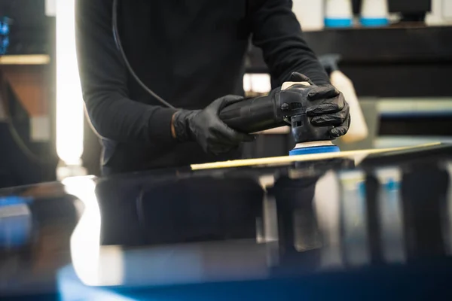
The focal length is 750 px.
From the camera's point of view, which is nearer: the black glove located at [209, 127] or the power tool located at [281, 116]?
power tool

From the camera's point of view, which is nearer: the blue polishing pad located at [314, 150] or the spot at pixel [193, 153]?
blue polishing pad located at [314, 150]

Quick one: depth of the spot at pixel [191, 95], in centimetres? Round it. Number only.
224

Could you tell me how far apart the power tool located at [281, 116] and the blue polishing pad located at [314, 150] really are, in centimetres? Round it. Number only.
12

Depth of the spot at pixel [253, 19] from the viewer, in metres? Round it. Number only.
2.24

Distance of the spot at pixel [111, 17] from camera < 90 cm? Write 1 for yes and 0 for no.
0

